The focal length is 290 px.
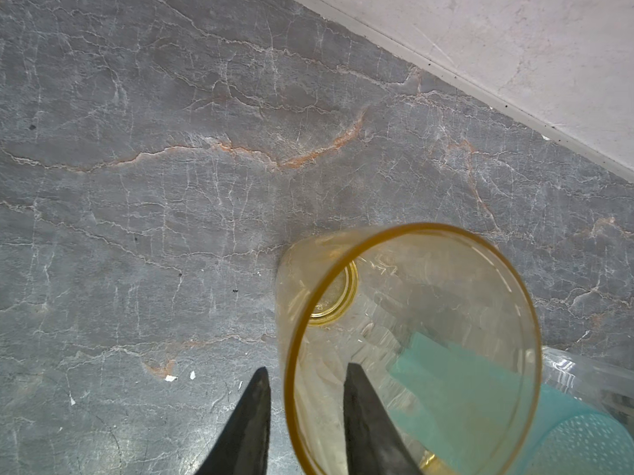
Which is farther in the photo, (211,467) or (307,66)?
(307,66)

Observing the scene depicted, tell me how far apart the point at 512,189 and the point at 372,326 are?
172mm

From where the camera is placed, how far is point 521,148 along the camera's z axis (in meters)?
0.266

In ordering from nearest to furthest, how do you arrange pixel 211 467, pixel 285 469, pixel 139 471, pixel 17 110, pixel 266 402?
pixel 211 467 → pixel 266 402 → pixel 17 110 → pixel 139 471 → pixel 285 469

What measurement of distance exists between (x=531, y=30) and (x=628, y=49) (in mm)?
62

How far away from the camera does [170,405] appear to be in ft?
0.662

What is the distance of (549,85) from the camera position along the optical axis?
24.5 centimetres

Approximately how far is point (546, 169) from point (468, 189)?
87 millimetres

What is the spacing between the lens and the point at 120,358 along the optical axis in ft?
0.632

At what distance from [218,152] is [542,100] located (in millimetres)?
283

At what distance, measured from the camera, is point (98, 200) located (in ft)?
0.605

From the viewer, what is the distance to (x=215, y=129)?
0.200 metres

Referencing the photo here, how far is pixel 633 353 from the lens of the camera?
31.0 centimetres

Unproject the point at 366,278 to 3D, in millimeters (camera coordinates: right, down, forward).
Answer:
(39, 29, 233)

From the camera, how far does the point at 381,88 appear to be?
0.229 metres

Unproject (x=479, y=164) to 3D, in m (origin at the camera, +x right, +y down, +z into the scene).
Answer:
(0.141, -0.060, 0.255)

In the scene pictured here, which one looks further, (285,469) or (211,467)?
(285,469)

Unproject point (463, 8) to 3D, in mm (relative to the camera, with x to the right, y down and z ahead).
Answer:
(104, -154, 202)

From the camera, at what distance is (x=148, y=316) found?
0.641 feet

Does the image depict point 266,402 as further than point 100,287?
No

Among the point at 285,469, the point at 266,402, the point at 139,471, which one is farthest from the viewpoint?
the point at 285,469

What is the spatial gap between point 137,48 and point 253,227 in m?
0.137

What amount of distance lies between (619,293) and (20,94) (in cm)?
52.1
